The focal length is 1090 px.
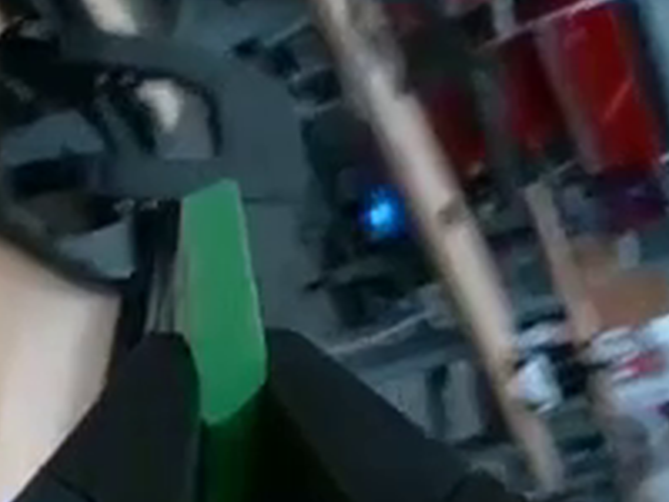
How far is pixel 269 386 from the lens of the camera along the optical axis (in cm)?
9.3

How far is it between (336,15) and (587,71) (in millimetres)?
2617

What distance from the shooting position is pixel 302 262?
4.252m

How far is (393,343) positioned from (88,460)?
3.463 meters

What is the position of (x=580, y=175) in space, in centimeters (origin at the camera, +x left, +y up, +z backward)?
(-101.3, 33.0, -492.7)

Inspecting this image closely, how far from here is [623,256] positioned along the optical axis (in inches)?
167.54

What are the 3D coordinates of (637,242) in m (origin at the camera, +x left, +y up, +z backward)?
(-1.136, 0.041, -4.533)

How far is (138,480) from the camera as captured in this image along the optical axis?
73mm

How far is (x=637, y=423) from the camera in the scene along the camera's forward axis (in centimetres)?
348.7

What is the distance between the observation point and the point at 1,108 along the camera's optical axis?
0.468 metres

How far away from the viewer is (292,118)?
1.775 ft

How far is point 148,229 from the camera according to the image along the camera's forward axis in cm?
58.6

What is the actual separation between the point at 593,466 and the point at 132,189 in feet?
11.043

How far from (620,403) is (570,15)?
1.891 metres

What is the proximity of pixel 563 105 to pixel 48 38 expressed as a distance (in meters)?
4.543

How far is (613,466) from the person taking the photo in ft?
11.682

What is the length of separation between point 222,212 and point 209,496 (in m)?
0.041

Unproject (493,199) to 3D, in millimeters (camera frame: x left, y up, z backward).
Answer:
(-556, 196, -4176)
